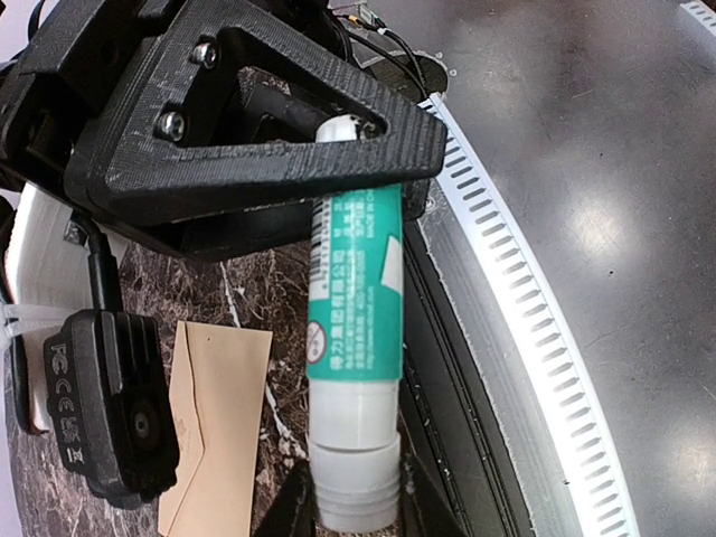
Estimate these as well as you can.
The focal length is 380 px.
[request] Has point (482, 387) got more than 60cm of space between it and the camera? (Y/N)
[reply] N
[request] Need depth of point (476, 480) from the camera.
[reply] 21.8cm
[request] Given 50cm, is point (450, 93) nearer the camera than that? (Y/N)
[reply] Y
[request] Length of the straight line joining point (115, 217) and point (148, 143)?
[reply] 2.2cm
